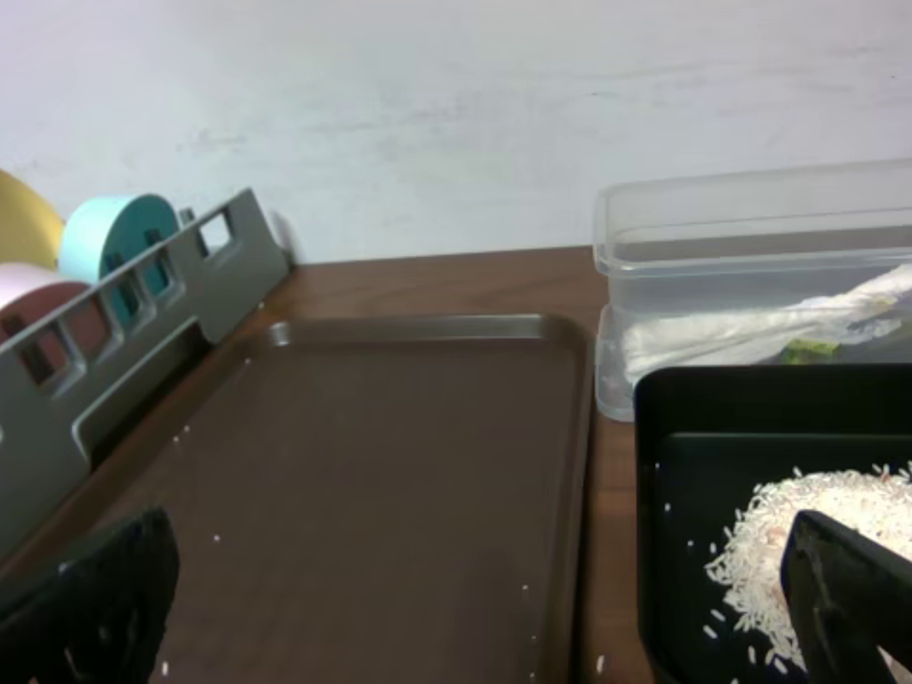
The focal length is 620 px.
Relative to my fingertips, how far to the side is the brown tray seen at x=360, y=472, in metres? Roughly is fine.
Left: 0.07 metres.
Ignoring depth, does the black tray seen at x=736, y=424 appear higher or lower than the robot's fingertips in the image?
Higher.
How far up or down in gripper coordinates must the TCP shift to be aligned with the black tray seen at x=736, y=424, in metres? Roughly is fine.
Down: 0.12 metres.
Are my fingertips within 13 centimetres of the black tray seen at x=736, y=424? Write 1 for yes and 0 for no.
0
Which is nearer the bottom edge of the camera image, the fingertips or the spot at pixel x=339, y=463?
The fingertips.
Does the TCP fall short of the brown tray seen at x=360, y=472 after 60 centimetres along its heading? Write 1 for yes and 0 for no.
0
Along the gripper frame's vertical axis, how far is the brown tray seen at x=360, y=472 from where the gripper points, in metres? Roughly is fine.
Down: 0.16 metres.
